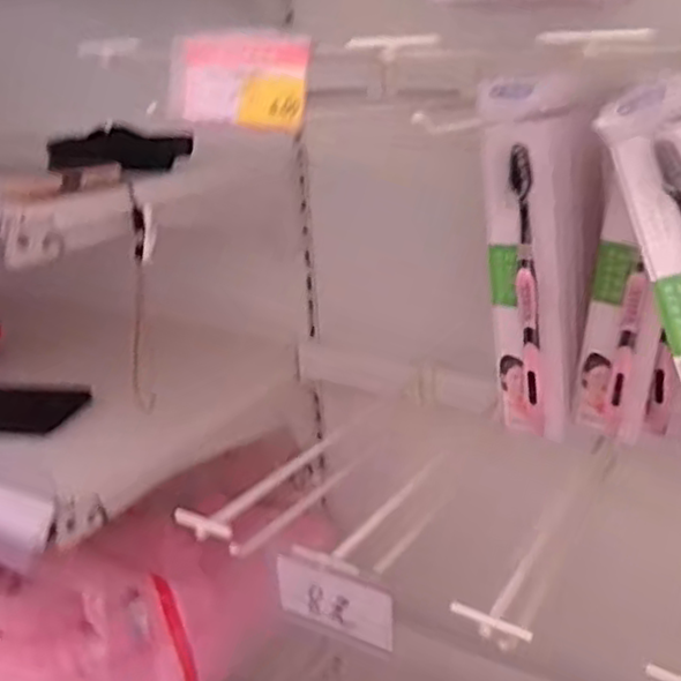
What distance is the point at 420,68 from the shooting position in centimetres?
60.7

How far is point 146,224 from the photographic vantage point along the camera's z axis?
562mm

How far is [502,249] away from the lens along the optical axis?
482mm

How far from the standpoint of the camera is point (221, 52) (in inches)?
13.22

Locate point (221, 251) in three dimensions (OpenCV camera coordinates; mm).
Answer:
(-106, -84, 700)

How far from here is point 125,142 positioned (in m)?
0.628

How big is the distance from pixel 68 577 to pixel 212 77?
0.493 m

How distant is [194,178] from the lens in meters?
0.650

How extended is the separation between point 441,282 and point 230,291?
21.5 centimetres

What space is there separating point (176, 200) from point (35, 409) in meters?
0.214

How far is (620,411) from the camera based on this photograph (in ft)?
1.652

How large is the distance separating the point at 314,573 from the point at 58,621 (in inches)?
13.19

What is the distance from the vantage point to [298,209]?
0.752 metres

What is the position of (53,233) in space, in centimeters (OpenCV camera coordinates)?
(-18.4, -7.2, 51.0)

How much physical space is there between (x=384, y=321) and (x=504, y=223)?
1.112 feet

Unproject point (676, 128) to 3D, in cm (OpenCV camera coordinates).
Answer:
(16.8, -10.6, 37.0)

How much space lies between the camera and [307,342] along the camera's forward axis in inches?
31.42
